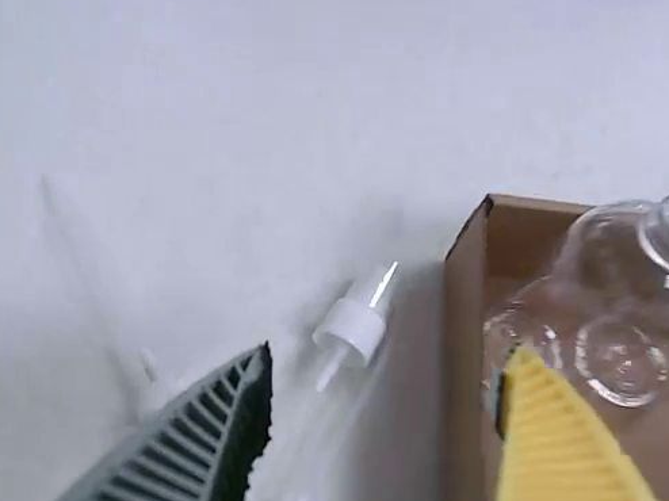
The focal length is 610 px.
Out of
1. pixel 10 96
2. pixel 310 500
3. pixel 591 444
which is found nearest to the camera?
pixel 591 444

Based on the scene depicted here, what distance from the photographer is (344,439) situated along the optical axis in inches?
8.86

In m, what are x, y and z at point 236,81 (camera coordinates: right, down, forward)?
(-0.046, -0.079, 0.285)

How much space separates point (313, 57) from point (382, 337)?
0.473 ft

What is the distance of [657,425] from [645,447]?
0.035ft

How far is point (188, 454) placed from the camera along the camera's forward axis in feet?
0.305

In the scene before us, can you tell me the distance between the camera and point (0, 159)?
0.251 meters

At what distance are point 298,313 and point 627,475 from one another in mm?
164

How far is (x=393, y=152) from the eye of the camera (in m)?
0.281

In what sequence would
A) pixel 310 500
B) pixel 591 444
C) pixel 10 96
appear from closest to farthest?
pixel 591 444
pixel 310 500
pixel 10 96

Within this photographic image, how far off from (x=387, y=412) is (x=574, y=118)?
0.575ft

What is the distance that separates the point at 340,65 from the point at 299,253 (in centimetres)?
10.4

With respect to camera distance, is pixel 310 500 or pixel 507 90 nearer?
pixel 310 500

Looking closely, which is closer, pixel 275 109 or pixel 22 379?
pixel 22 379

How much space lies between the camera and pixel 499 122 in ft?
0.972

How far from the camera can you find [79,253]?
0.239 metres

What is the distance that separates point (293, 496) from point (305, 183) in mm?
127

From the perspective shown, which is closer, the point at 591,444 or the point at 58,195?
the point at 591,444

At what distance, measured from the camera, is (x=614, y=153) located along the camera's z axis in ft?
0.978

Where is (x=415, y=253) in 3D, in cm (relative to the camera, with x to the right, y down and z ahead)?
(3.4, 0.1, 26.0)

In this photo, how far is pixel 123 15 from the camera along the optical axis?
29.2cm

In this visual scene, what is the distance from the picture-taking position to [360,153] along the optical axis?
27.8 cm

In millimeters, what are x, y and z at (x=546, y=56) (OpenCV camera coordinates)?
(109, -101, 318)
